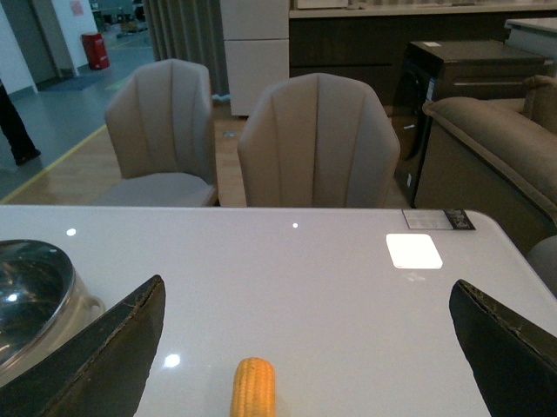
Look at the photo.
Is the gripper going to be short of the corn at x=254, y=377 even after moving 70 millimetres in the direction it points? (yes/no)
yes
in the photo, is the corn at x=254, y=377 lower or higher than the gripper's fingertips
lower
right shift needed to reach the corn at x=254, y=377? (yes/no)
no
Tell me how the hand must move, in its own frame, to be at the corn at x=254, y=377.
35 millimetres left, 277 millimetres down, 161 millimetres forward
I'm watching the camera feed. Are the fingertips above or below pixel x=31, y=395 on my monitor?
above
